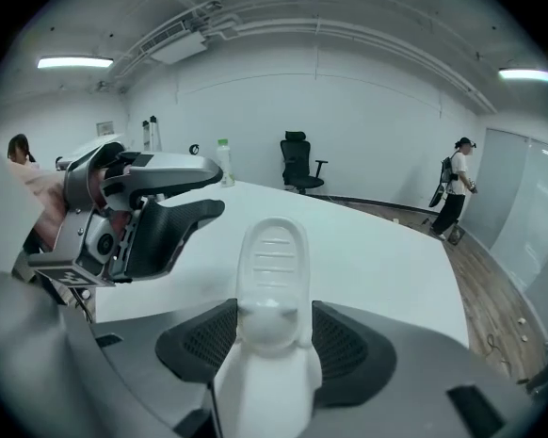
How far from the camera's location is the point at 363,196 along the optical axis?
245.5cm

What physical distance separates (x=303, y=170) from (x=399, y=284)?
88.37 inches

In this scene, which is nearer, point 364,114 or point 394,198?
point 364,114

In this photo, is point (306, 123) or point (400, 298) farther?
point (306, 123)

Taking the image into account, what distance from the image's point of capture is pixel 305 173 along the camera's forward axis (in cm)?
225.9

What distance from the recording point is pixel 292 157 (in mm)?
2128

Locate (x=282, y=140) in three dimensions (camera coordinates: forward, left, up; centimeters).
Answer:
(208.3, -13.7, 122.7)

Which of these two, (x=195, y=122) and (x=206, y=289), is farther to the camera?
(x=195, y=122)

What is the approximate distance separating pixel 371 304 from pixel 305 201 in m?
0.35

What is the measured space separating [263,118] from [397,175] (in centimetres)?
264.2

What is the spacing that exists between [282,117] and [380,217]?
2318 millimetres

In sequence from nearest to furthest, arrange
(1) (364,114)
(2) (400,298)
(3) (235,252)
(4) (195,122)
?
(2) (400,298)
(3) (235,252)
(1) (364,114)
(4) (195,122)

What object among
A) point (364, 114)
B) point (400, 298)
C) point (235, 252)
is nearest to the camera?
point (400, 298)

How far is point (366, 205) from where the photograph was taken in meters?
2.40

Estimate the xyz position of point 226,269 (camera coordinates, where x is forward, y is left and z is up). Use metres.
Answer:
(0.230, 0.083, -0.088)

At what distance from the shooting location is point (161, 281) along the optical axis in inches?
7.97

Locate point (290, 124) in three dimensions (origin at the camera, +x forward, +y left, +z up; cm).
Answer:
(212.4, -26.7, 156.3)

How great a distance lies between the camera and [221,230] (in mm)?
331

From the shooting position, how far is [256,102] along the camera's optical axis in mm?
2015

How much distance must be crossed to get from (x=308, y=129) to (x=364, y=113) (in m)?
1.00

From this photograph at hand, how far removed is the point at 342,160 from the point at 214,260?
2622 mm

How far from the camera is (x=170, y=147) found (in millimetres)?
2555

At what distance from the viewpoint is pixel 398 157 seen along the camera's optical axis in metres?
1.98
